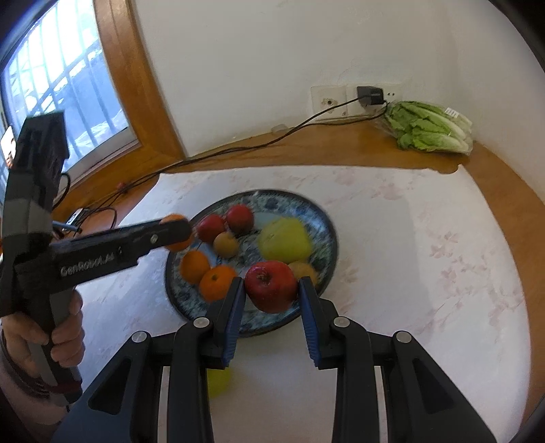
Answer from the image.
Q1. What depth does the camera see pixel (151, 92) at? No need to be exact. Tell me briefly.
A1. It's 33 centimeters away.

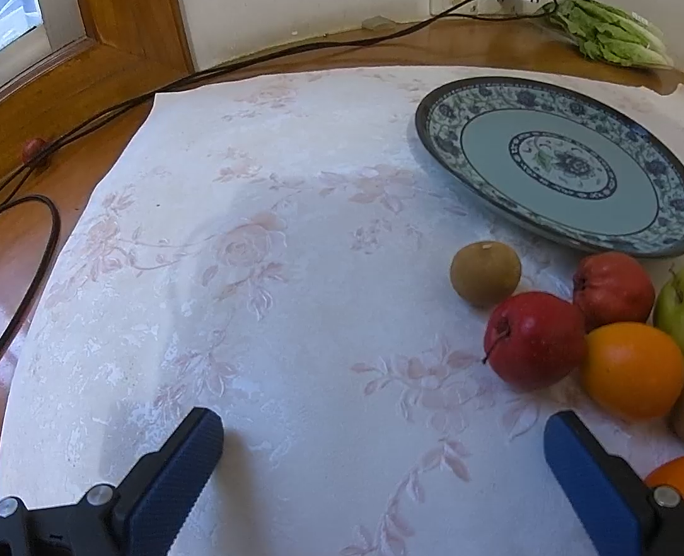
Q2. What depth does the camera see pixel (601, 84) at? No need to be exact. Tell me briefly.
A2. It's 30 centimeters away.

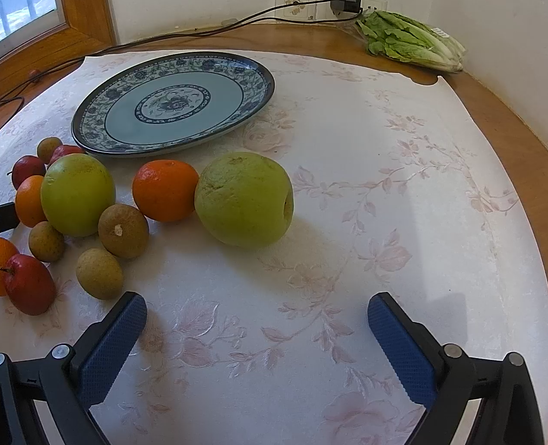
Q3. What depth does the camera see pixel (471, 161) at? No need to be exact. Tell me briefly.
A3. It's 18 centimeters away.

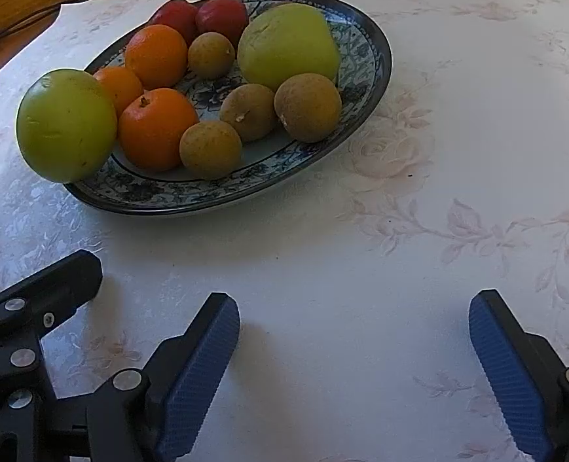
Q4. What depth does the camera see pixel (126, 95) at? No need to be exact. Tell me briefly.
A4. It's 17 centimeters away.

